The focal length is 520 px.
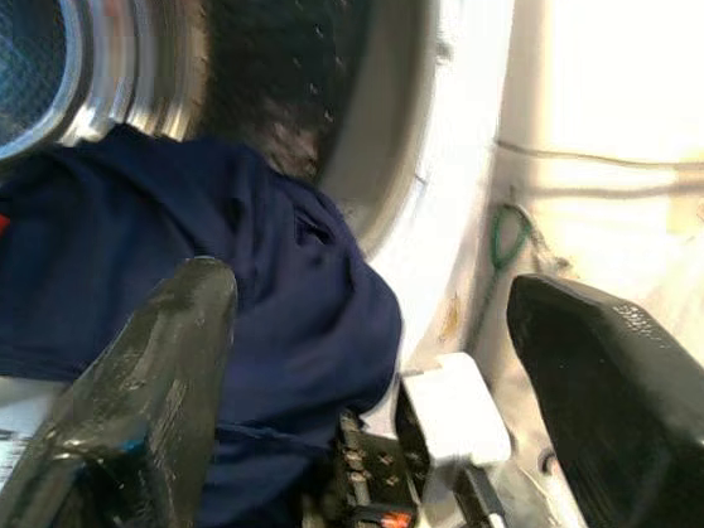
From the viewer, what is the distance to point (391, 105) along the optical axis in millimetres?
398

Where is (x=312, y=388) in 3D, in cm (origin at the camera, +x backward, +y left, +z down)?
(-25.3, 2.0, 6.1)

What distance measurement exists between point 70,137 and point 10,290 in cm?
54.0

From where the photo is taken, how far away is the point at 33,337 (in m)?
0.209

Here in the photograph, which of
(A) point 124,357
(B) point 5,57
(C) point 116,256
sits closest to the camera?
(A) point 124,357

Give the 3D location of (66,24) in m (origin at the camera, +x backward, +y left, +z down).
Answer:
(-0.611, 0.348, -0.292)

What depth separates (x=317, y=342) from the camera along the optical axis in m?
0.266

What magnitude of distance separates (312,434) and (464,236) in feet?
0.815

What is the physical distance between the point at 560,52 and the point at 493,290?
238 millimetres

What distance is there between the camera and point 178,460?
6.6 centimetres

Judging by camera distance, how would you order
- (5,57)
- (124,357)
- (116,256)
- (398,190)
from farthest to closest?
1. (5,57)
2. (398,190)
3. (116,256)
4. (124,357)

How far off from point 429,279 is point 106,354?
37.1 cm

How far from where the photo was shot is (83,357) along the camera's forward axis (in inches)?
8.58

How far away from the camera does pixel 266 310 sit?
25.6 centimetres

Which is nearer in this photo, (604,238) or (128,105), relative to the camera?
(604,238)

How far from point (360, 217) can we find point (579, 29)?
27.3 cm

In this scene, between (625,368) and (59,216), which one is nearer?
(625,368)

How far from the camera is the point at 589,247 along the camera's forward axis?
19.30 inches

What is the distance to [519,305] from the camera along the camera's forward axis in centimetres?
10.1

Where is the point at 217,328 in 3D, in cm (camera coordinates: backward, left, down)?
(-8.4, 2.2, 1.0)

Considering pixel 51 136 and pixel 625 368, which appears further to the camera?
pixel 51 136

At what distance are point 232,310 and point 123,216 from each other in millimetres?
175

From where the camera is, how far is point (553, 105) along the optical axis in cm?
48.5
